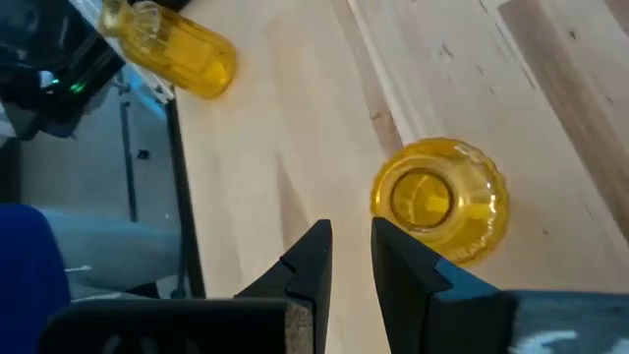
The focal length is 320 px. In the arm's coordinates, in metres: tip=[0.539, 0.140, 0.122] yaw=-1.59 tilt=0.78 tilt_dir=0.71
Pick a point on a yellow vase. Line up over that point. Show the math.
Yellow vase: pixel (171, 45)
Where the gripper would land: (438, 236)
Error right in the picture ~ -0.197 m
Error up in the picture ~ 0.163 m
Picture right, in the arm's axes = (cos(yaw), sin(yaw)) = (cos(-1.59), sin(-1.59)) = (-0.019, -1.000)
Picture up, in the arm's axes = (-sin(yaw), cos(yaw)) = (1.000, -0.019)
Move = error right * picture right + error up * picture up = -0.197 * (-0.019, -1.000) + 0.163 * (1.000, -0.019) = (0.167, 0.194) m
Goal = tip + move = (0.539, 0.140) + (0.167, 0.194) = (0.706, 0.334) m
Distance to move = sqrt(0.167**2 + 0.194**2) = 0.256 m
Lined up already (within 0.02 m)? 0.256 >= 0.02, so no
